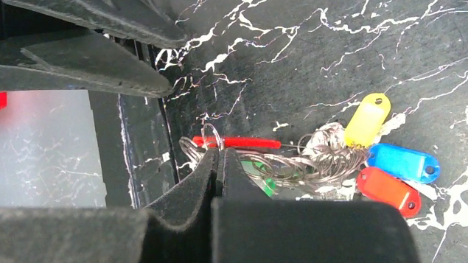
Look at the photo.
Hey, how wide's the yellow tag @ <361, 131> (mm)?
around 22 millimetres
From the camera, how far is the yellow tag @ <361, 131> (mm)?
around 251 millimetres
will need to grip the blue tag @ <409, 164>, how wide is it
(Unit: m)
around 0.022 metres
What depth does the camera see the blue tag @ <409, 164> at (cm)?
around 22.7 centimetres
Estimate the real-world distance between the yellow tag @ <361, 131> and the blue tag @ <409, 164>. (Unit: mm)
around 41 millimetres
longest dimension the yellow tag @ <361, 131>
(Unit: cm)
around 4.6 centimetres
